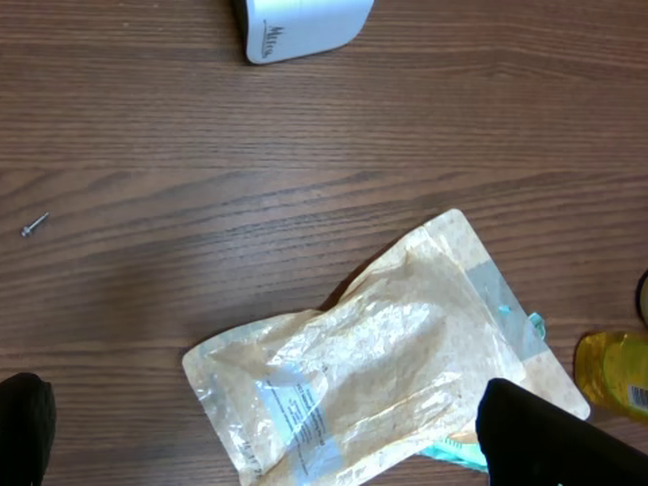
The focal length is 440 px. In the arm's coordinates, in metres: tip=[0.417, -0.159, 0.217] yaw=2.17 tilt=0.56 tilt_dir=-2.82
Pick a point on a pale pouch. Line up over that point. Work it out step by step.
Pale pouch: pixel (334, 389)
Where the gripper would land: (209, 314)
Offset right in the image ≈ 0.082 m
Offset up in the image ≈ -0.048 m
Image right, in the arm's axes = (cos(yaw), sin(yaw)) = (cos(2.17), sin(2.17)) = (-0.564, 0.826)
Image up, in the arm's axes = (-sin(yaw), cos(yaw)) = (-0.826, -0.564)
Move = offset right * image right + offset up * image up = 0.082 * (-0.564, 0.826) + (-0.048) * (-0.826, -0.564) = (-0.007, 0.095) m
Goal = tip + move = (0.417, -0.159) + (-0.007, 0.095) = (0.410, -0.064) m
Length of the move = sqrt((-0.007)^2 + 0.095^2) = 0.095 m
Lined up to begin with (within 0.02 m)? 0.095 >= 0.02, so no
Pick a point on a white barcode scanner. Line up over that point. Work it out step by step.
White barcode scanner: pixel (292, 27)
Where the gripper would land: (209, 314)
Offset right in the image ≈ 0.050 m
Offset up in the image ≈ 0.192 m
Image right, in the arm's axes = (cos(yaw), sin(yaw)) = (cos(2.17), sin(2.17)) = (-0.564, 0.826)
Image up, in the arm's axes = (-sin(yaw), cos(yaw)) = (-0.826, -0.564)
Move = offset right * image right + offset up * image up = 0.050 * (-0.564, 0.826) + 0.192 * (-0.826, -0.564) = (-0.187, -0.067) m
Goal = tip + move = (0.417, -0.159) + (-0.187, -0.067) = (0.230, -0.226) m
Length of the move = sqrt((-0.187)^2 + (-0.067)^2) = 0.199 m
Lined up to begin with (within 0.02 m)? 0.199 >= 0.02, so no
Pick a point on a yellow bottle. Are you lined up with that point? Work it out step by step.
Yellow bottle: pixel (633, 369)
Where the gripper would land: (209, 314)
Offset right in the image ≈ 0.297 m
Offset up in the image ≈ -0.037 m
Image right, in the arm's axes = (cos(yaw), sin(yaw)) = (cos(2.17), sin(2.17)) = (-0.564, 0.826)
Image up, in the arm's axes = (-sin(yaw), cos(yaw)) = (-0.826, -0.564)
Move = offset right * image right + offset up * image up = 0.297 * (-0.564, 0.826) + (-0.037) * (-0.826, -0.564) = (-0.137, 0.266) m
Goal = tip + move = (0.417, -0.159) + (-0.137, 0.266) = (0.280, 0.107) m
Length of the move = sqrt((-0.137)^2 + 0.266^2) = 0.299 m
Lined up (within 0.02 m)? 0.299 >= 0.02, so no
